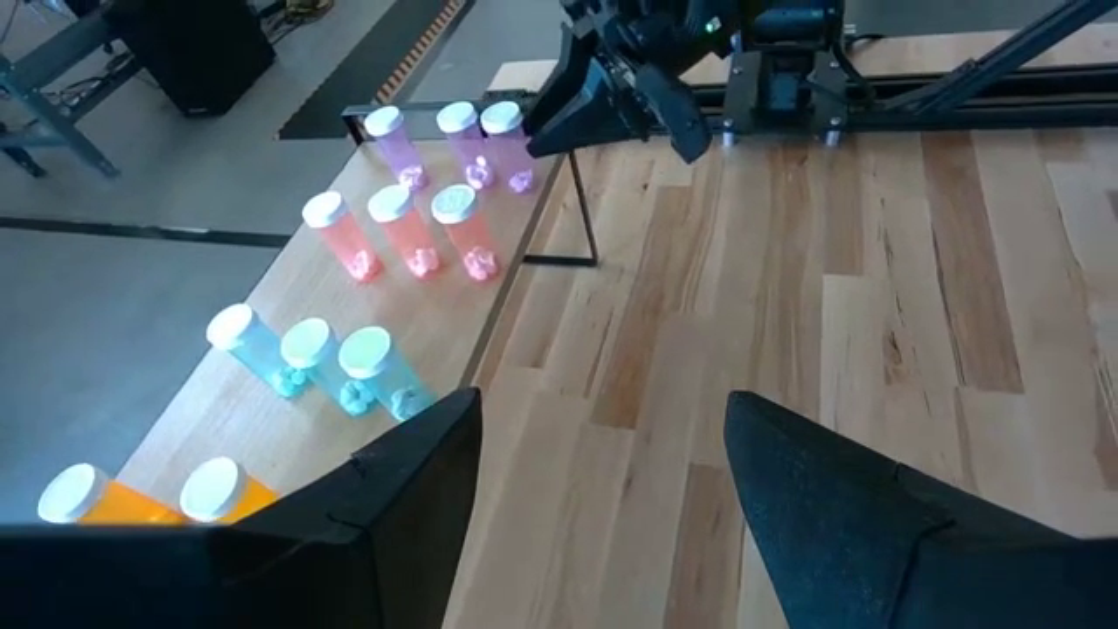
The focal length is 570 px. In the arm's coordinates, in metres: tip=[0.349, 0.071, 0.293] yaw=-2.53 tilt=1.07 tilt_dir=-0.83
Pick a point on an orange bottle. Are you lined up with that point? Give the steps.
Orange bottle: pixel (82, 498)
Going straight down, the gripper lands: below the picture
Error right in the picture ~ -0.257 m
Error up in the picture ~ 0.046 m
Picture right, in the arm's axes = (cos(yaw), sin(yaw)) = (cos(-2.53), sin(-2.53)) = (-0.819, -0.574)
Picture up, in the arm's axes = (-sin(yaw), cos(yaw)) = (0.574, -0.819)
Move = error right * picture right + error up * picture up = -0.257 * (-0.819, -0.574) + 0.046 * (0.574, -0.819) = (0.237, 0.110) m
Target = tip + move = (0.349, 0.071) + (0.237, 0.110) = (0.586, 0.181) m
Length of the move = sqrt(0.237**2 + 0.110**2) = 0.261 m
Lined up (within 0.02 m)? 0.261 >= 0.02, so no
